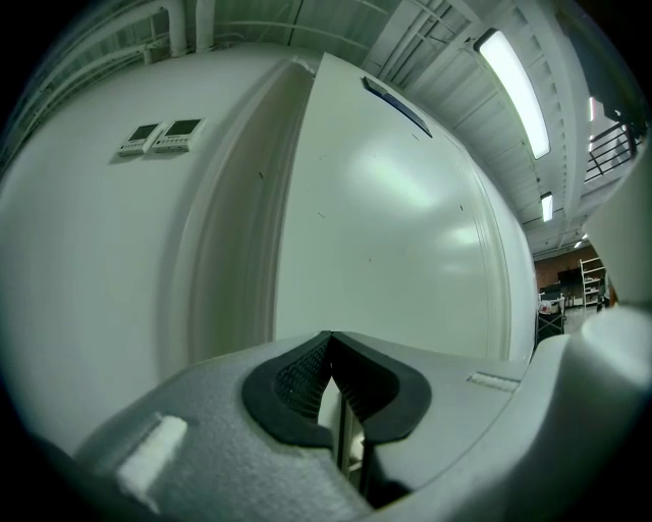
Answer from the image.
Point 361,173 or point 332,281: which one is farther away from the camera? Point 361,173
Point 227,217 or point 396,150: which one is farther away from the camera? Point 396,150
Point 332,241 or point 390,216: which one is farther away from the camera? Point 390,216
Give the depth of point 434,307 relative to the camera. About 18.0cm
